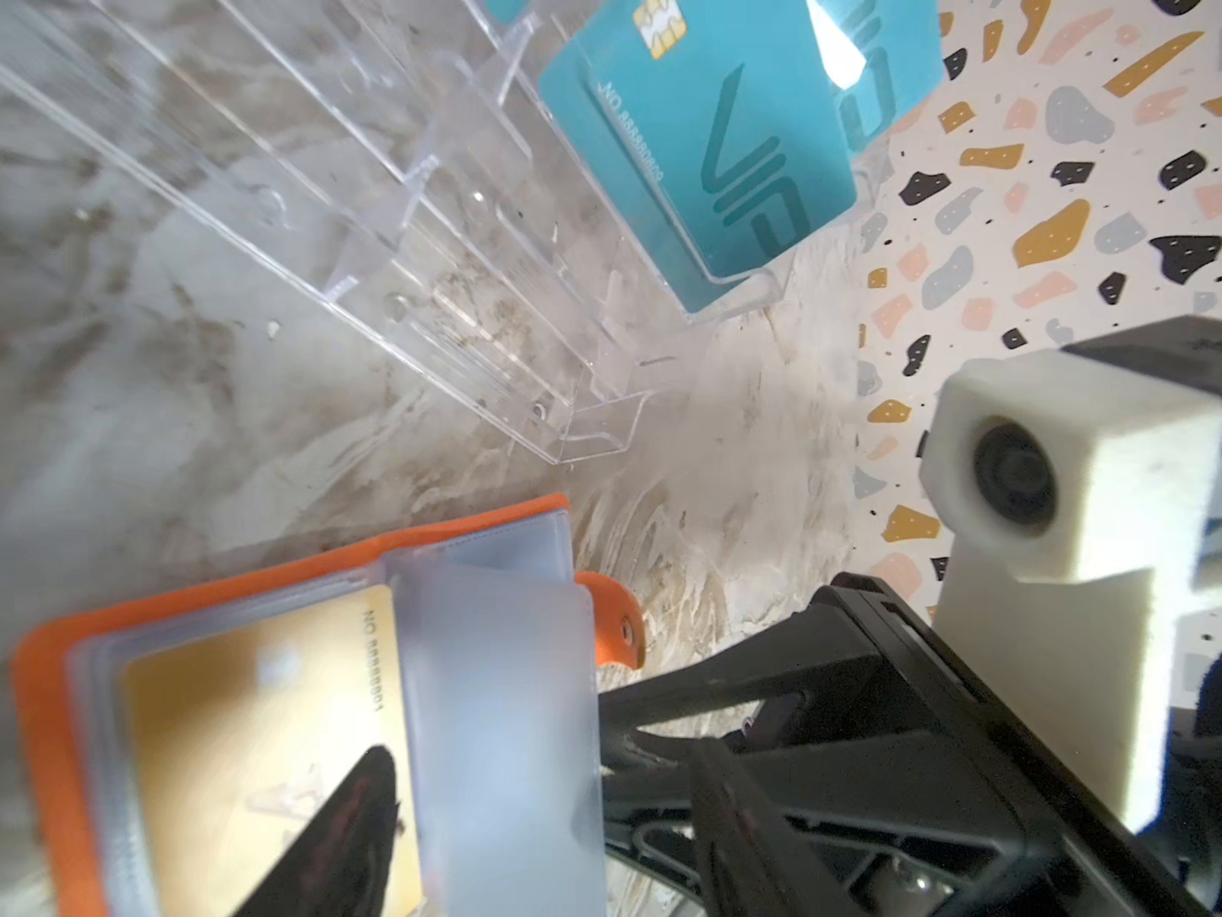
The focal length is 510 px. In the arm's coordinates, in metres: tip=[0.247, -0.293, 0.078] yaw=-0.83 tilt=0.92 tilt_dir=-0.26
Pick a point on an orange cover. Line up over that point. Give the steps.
Orange cover: pixel (40, 660)
Spot straight below the gripper: (376, 695)
Error right in the picture ~ -0.060 m
Error up in the picture ~ 0.021 m
Picture right, in the arm's axes = (cos(yaw), sin(yaw)) = (cos(-0.83), sin(-0.83)) = (0.675, -0.738)
Picture up, in the arm's axes = (-sin(yaw), cos(yaw)) = (0.738, 0.675)
Move = error right * picture right + error up * picture up = -0.060 * (0.675, -0.738) + 0.021 * (0.738, 0.675) = (-0.025, 0.058) m
Target = tip + move = (0.247, -0.293) + (-0.025, 0.058) = (0.222, -0.235) m
Distance to move = sqrt((-0.025)**2 + 0.058**2) = 0.063 m
Lined up before moving (within 0.02 m)? 0.063 >= 0.02, so no
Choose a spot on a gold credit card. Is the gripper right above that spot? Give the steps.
Gold credit card: pixel (259, 708)
Spot straight below the gripper: (376, 695)
Error right in the picture ~ -0.026 m
Error up in the picture ~ 0.005 m (measured parallel to the ground, though from here the point appears below the landing spot)
Picture right, in the arm's axes = (cos(yaw), sin(yaw)) = (cos(-0.83), sin(-0.83)) = (0.675, -0.738)
Picture up, in the arm's axes = (-sin(yaw), cos(yaw)) = (0.738, 0.675)
Move = error right * picture right + error up * picture up = -0.026 * (0.675, -0.738) + 0.005 * (0.738, 0.675) = (-0.014, 0.023) m
Target = tip + move = (0.247, -0.293) + (-0.014, 0.023) = (0.233, -0.270) m
Distance to move = sqrt((-0.014)**2 + 0.023**2) = 0.027 m
Lined up (within 0.02 m)? 0.027 >= 0.02, so no
